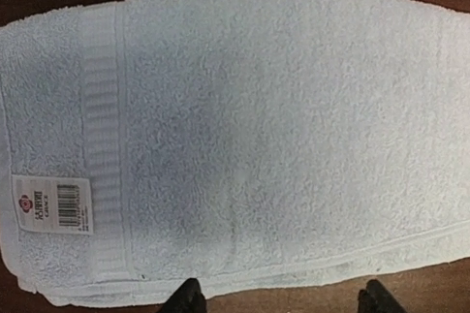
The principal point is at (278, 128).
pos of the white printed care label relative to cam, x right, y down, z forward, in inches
[-4.7, 1.6, 5.6]

